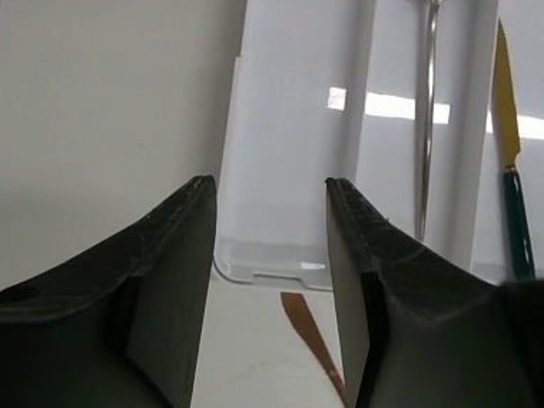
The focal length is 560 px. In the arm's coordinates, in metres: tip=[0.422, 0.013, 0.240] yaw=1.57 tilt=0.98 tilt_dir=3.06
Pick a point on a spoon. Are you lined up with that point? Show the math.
Spoon: pixel (430, 62)
Where the gripper would land, going straight down: (242, 181)
Error right in the image ≈ 0.127 m
Error up in the image ≈ 0.079 m
Image right, in the arm's axes = (cos(yaw), sin(yaw)) = (cos(1.57), sin(1.57)) = (0.001, 1.000)
Image up, in the arm's axes = (-sin(yaw), cos(yaw)) = (-1.000, 0.001)
Move = error right × image right + error up × image up = 0.127 × (0.001, 1.000) + 0.079 × (-1.000, 0.001) = (-0.079, 0.127) m
Goal = tip + move = (0.422, 0.013) + (-0.079, 0.127) = (0.343, 0.140) m
Distance to move = √((-0.079)² + 0.127²) = 0.150 m
Lined up (within 0.02 m)? 0.150 ≥ 0.02, so no
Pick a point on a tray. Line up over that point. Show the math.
Tray: pixel (298, 108)
Where the gripper would land, going straight down: (242, 181)
Error right in the image ≈ 0.037 m
Error up in the image ≈ 0.048 m
Image right, in the arm's axes = (cos(yaw), sin(yaw)) = (cos(1.57), sin(1.57)) = (0.001, 1.000)
Image up, in the arm's axes = (-sin(yaw), cos(yaw)) = (-1.000, 0.001)
Move = error right × image right + error up × image up = 0.037 × (0.001, 1.000) + 0.048 × (-1.000, 0.001) = (-0.048, 0.037) m
Goal = tip + move = (0.422, 0.013) + (-0.048, 0.037) = (0.374, 0.050) m
Distance to move = √((-0.048)² + 0.037²) = 0.061 m
Lined up before moving (within 0.02 m)? 0.061 ≥ 0.02, so no
